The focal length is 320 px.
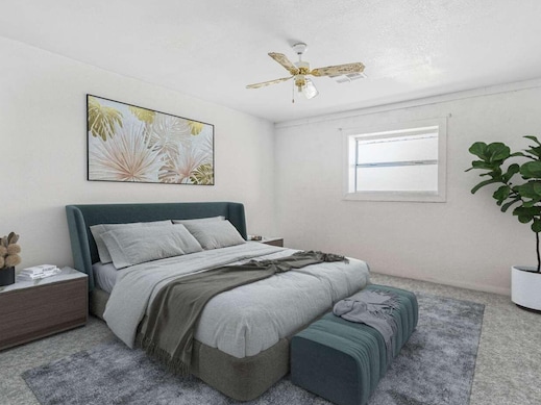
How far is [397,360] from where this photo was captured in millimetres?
2406

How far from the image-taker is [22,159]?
9.41 feet

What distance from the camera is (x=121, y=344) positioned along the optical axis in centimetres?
256

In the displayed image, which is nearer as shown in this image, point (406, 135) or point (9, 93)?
point (9, 93)

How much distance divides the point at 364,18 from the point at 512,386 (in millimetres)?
2761

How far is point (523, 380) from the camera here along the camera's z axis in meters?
2.21

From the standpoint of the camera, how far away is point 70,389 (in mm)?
1944

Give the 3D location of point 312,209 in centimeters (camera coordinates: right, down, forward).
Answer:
(72, 12, 564)

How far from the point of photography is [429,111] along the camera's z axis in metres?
4.51

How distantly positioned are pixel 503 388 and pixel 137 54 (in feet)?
13.1

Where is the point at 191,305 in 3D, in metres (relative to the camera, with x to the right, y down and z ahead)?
(-0.53, 0.69, 2.12)

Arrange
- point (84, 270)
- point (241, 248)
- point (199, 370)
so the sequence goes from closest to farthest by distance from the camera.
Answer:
1. point (199, 370)
2. point (84, 270)
3. point (241, 248)

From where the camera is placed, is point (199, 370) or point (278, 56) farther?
point (278, 56)

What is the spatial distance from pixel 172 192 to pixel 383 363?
3.19 m

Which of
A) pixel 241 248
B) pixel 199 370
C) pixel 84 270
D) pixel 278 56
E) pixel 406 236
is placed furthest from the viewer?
pixel 406 236

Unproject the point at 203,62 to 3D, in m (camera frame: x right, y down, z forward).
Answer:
(-0.70, -1.47, 3.28)

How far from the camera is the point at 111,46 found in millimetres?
2891

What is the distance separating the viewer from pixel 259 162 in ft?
18.7

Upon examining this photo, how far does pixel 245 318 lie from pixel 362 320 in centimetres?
82

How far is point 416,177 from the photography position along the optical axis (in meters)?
4.81

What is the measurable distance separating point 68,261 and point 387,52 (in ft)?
12.4

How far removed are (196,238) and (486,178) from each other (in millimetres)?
3693

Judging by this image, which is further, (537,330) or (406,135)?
(406,135)
